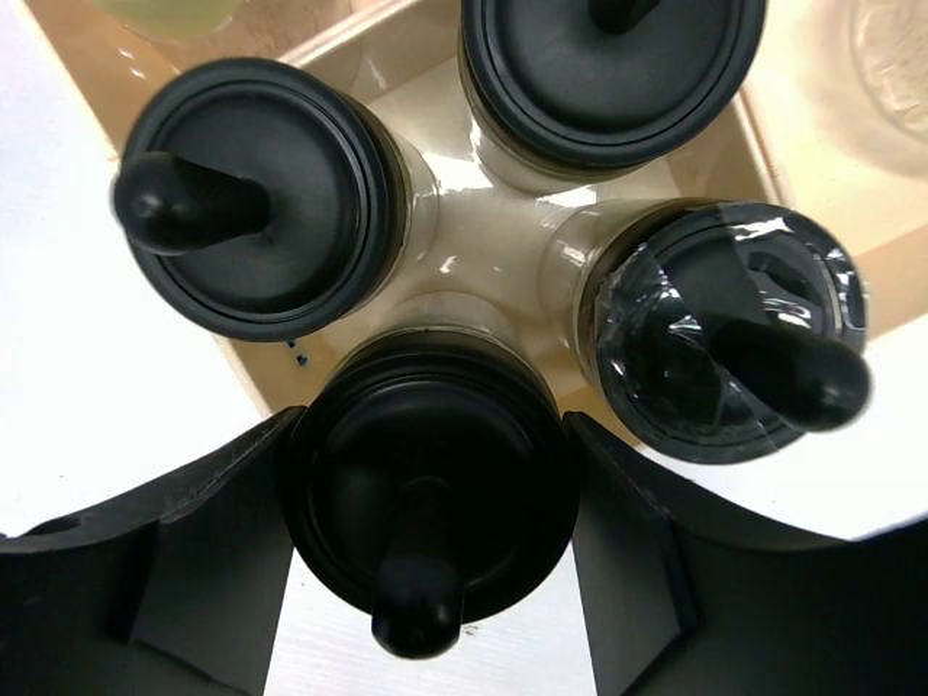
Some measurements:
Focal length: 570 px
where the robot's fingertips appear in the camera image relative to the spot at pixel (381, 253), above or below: below
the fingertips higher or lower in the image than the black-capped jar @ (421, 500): higher
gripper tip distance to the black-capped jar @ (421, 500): 0.043 m
